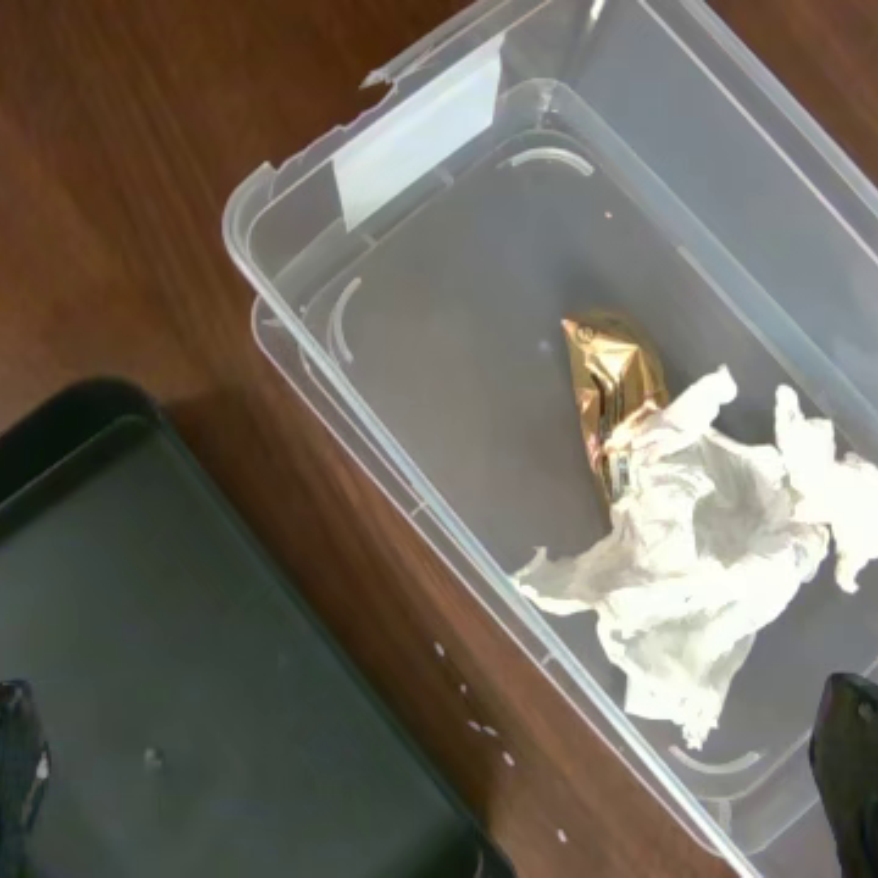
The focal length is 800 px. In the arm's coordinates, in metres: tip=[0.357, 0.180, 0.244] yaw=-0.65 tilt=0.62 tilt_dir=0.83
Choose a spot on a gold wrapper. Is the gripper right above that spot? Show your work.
Gold wrapper: pixel (615, 367)
Going straight down, the gripper lands at: (393, 609)
Gap right in the image ≈ 0.090 m
Gap up in the image ≈ 0.102 m
Image right, in the arm's axes = (cos(yaw), sin(yaw)) = (cos(-0.65), sin(-0.65)) = (0.796, -0.605)
Image up, in the arm's axes = (-sin(yaw), cos(yaw)) = (0.605, 0.796)
Move = gap right · image right + gap up · image up = 0.090 · (0.796, -0.605) + 0.102 · (0.605, 0.796) = (0.133, 0.027) m
Goal = tip + move = (0.357, 0.180) + (0.133, 0.027) = (0.490, 0.207) m
Distance to move = √(0.133² + 0.027²) = 0.136 m
Lined up (within 0.02 m)? 0.136 ≥ 0.02, so no
